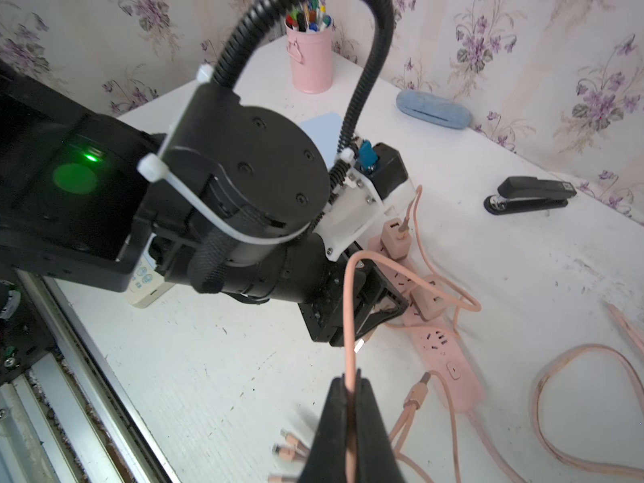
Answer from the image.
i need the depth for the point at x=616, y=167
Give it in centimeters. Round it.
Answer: 43 cm.
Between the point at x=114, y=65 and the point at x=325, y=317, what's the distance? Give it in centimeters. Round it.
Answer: 69 cm.
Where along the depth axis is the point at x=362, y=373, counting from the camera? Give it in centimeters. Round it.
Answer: 34 cm.
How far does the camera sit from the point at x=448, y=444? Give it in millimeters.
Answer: 297 mm.
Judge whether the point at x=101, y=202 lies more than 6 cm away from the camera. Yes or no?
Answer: Yes.
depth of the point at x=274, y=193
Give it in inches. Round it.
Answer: 5 in.
